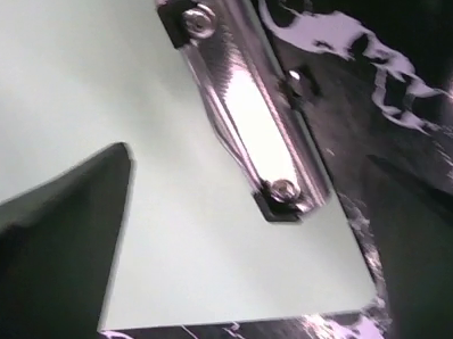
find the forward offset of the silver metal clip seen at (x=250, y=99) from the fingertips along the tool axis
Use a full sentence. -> For the fingertips to be even with the silver metal clip seen at (x=250, y=99), the arm must advance 0.025 m.
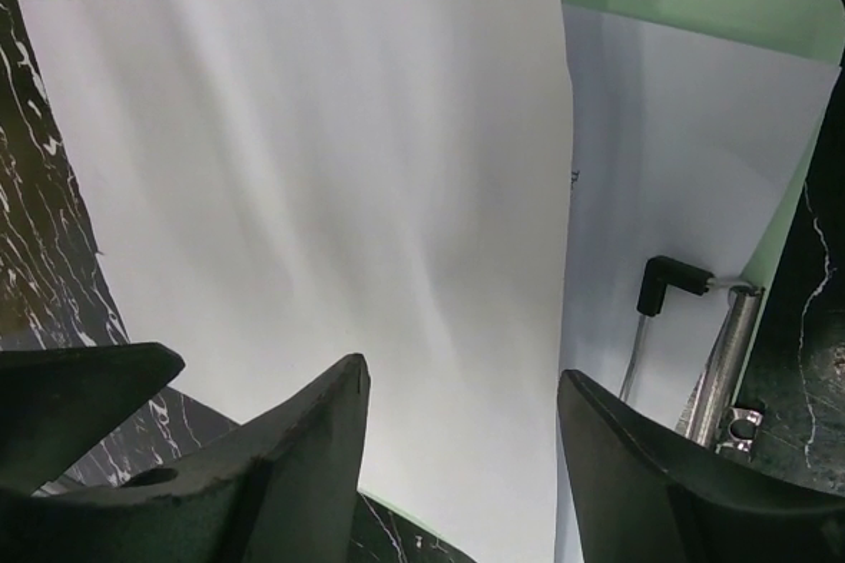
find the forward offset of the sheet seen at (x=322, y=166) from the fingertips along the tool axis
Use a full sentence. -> For the fingertips to be even with the sheet seen at (x=322, y=166), the arm must advance 0.086 m.
